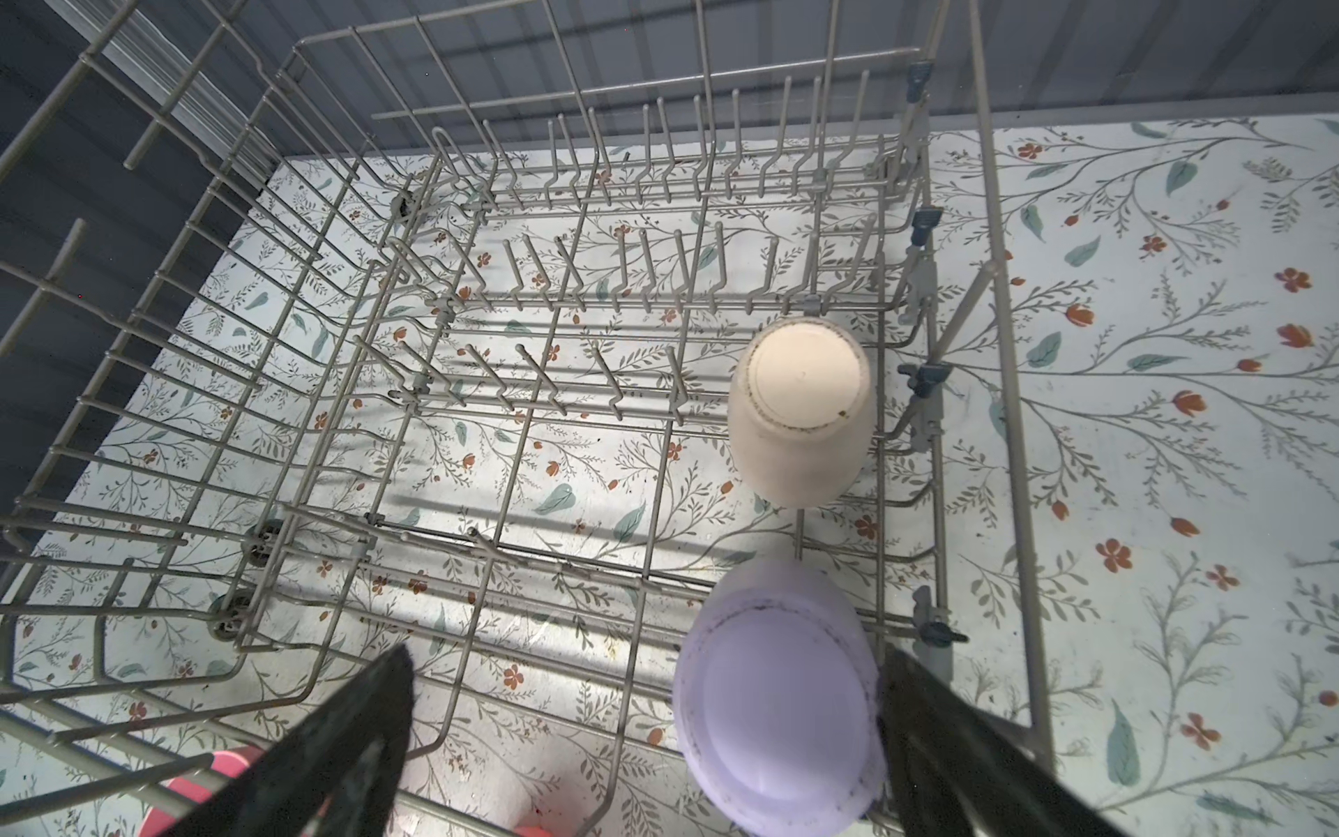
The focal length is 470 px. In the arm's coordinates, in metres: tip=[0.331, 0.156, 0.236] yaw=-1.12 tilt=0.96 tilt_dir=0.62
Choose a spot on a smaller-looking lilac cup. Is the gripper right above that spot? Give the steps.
Smaller-looking lilac cup: pixel (774, 672)
Going straight down, the gripper lands at: (685, 671)
Gap right in the image ≈ 0.027 m
Gap up in the image ≈ 0.000 m
Image right, in the arm's axes = (cos(yaw), sin(yaw)) = (cos(-1.12), sin(-1.12)) = (0.436, -0.900)
Image up, in the arm's axes = (-sin(yaw), cos(yaw)) = (0.900, 0.436)
Move = gap right × image right + gap up × image up = 0.027 × (0.436, -0.900) + 0.000 × (0.900, 0.436) = (0.012, -0.024) m
Target = tip + move = (0.331, 0.156) + (0.012, -0.024) = (0.343, 0.132) m
Length of the move = √(0.012² + (-0.024)²) = 0.027 m
Lined up (within 0.02 m)? 0.027 ≥ 0.02, so no
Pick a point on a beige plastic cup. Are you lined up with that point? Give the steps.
Beige plastic cup: pixel (802, 390)
Going straight down, the gripper lands at: (685, 671)
Gap right in the image ≈ 0.050 m
Gap up in the image ≈ 0.094 m
Image right, in the arm's axes = (cos(yaw), sin(yaw)) = (cos(-1.12), sin(-1.12)) = (0.436, -0.900)
Image up, in the arm's axes = (-sin(yaw), cos(yaw)) = (0.900, 0.436)
Move = gap right × image right + gap up × image up = 0.050 × (0.436, -0.900) + 0.094 × (0.900, 0.436) = (0.106, -0.004) m
Target = tip + move = (0.331, 0.156) + (0.106, -0.004) = (0.437, 0.152) m
Length of the move = √(0.106² + (-0.004)²) = 0.106 m
Lined up (within 0.02 m)? 0.106 ≥ 0.02, so no
